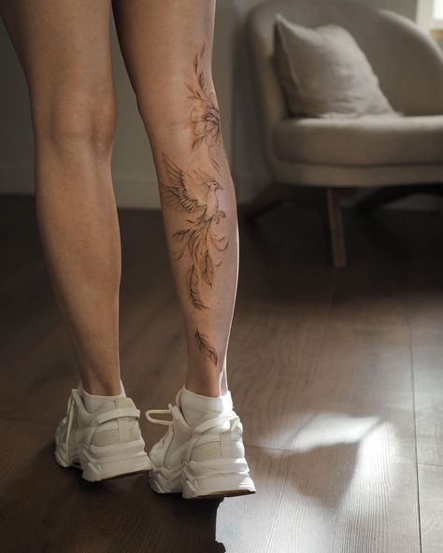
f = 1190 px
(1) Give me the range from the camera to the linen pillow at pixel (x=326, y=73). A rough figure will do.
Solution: Approx. 3.6 metres.
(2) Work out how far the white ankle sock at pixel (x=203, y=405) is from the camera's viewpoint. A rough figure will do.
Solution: Approx. 1.7 metres.
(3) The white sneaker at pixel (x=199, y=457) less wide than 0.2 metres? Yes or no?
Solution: Yes.
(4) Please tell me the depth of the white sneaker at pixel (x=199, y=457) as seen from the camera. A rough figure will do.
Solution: Approx. 1.7 metres.
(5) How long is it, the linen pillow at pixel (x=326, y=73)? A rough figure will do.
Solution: Approx. 0.4 metres.
